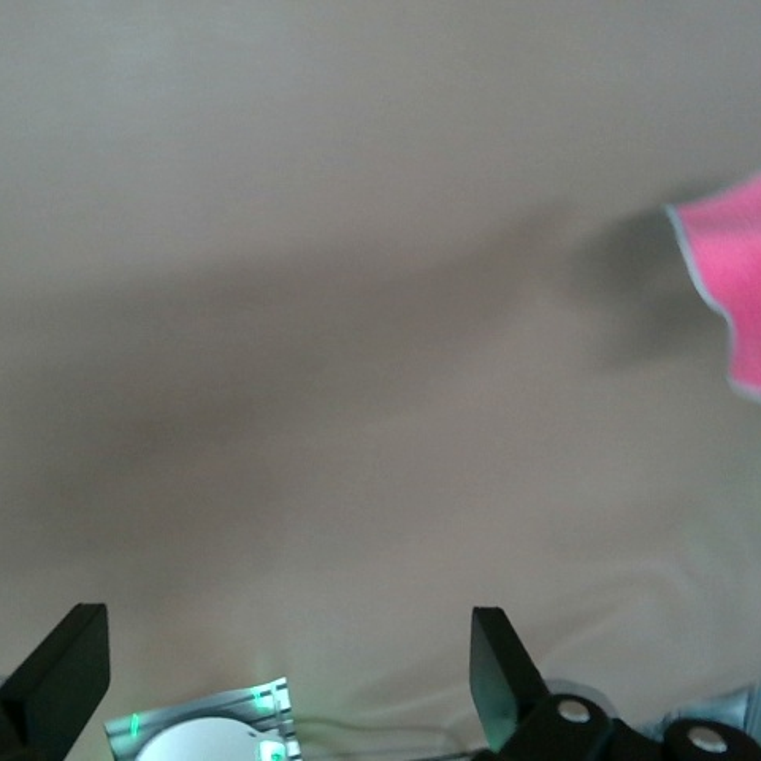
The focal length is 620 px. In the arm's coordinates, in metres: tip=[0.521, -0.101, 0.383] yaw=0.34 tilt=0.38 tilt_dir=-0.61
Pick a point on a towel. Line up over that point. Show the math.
Towel: at (758, 238)
Going straight down, the gripper lands at: (211, 289)
Error right in the picture ≈ 0.372 m
Error up in the picture ≈ 0.048 m
Picture right, in the arm's axes = (cos(yaw), sin(yaw)) = (cos(0.34), sin(0.34)) = (0.943, 0.333)
Picture up, in the arm's axes = (-sin(yaw), cos(yaw)) = (-0.333, 0.943)
Move = error right × picture right + error up × picture up = 0.372 × (0.943, 0.333) + 0.048 × (-0.333, 0.943) = (0.335, 0.169) m
Target = tip + move = (0.521, -0.101) + (0.335, 0.169) = (0.856, 0.068) m
Length of the move = √(0.335² + 0.169²) = 0.375 m
Lined up already (within 0.02 m)? 0.375 ≥ 0.02, so no
